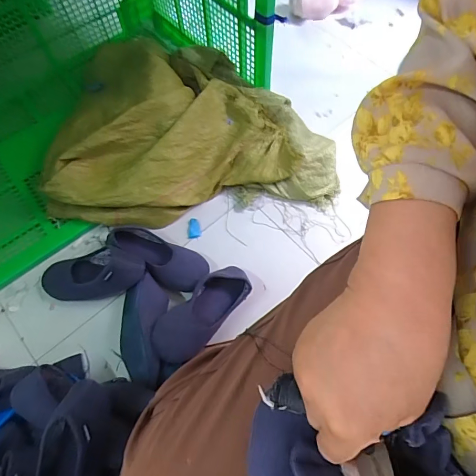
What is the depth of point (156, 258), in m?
0.804
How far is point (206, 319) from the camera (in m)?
0.714
